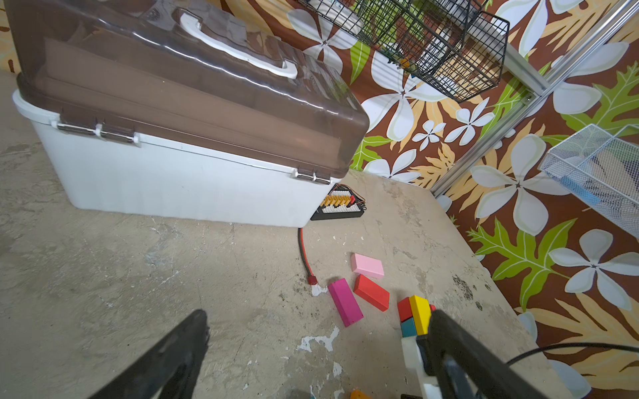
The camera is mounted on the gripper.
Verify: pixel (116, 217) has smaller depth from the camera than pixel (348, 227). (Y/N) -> Y
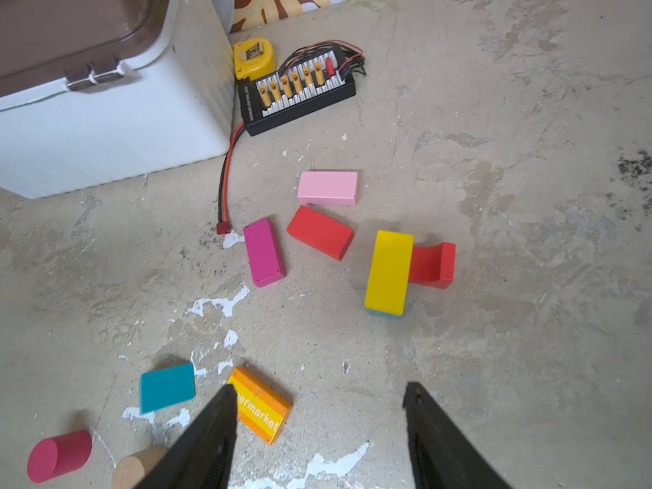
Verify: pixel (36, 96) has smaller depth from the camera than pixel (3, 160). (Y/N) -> Y
